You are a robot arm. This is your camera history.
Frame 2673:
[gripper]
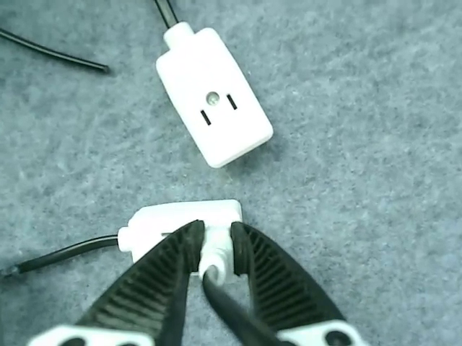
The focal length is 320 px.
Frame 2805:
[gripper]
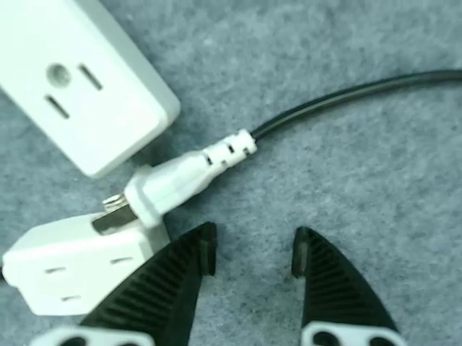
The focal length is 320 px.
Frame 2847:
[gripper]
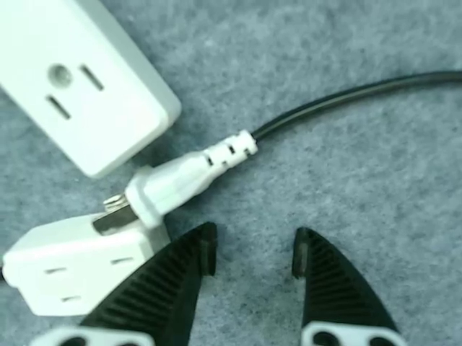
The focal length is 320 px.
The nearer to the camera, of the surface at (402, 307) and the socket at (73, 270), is the socket at (73, 270).
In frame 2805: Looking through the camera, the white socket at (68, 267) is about one hundred one millimetres away.
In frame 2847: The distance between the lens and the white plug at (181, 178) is ninety-one millimetres.
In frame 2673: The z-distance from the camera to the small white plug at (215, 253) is one hundred one millimetres.
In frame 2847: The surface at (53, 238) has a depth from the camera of one hundred three millimetres.
